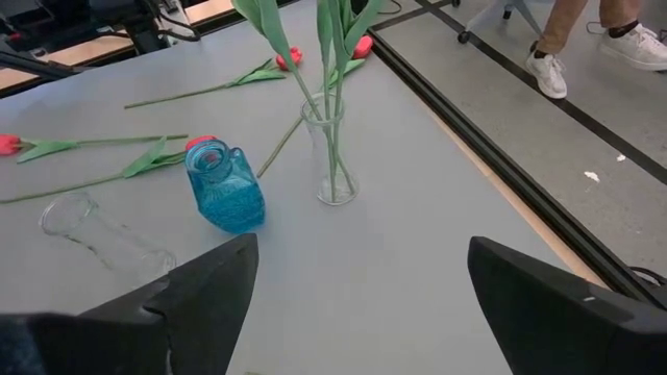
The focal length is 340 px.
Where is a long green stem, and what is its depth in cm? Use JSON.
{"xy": [102, 180], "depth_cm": 50.2}
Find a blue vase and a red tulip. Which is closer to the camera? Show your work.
Blue vase: pixel (225, 188), depth ≈ 34.5 cm
Red tulip: pixel (10, 141), depth ≈ 54.5 cm
Depths: 34.5 < 54.5
Answer: blue vase
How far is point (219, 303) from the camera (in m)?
0.078
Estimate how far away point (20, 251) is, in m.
0.446
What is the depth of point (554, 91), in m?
1.606
